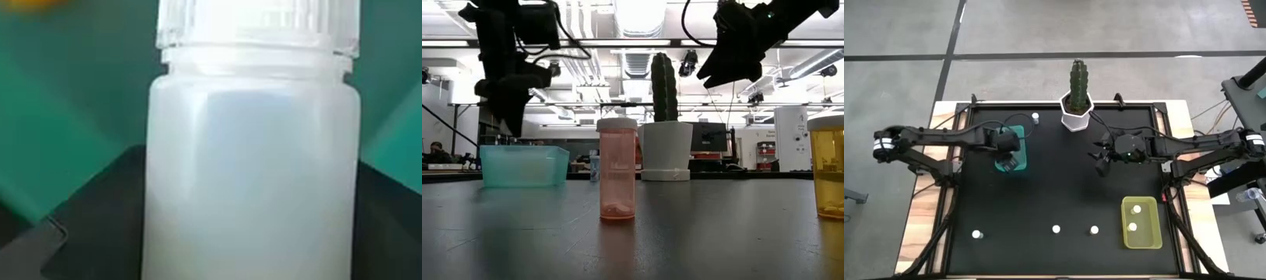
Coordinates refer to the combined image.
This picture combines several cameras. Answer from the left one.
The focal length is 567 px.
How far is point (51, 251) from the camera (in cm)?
6.5
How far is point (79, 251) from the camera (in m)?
0.066
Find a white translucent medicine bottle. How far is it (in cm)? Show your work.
Position in the image: (253, 155)
Endpoints: (147, 151), (356, 161)
Size in the image = sqrt((356 - 147)^2 + (161 - 151)^2) = 209 px
Real size ≈ 3.0 cm
Depth = focal length * real size / size in the image = 567 * 3.0 / 209 = 8.1 cm
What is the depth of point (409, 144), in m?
0.181
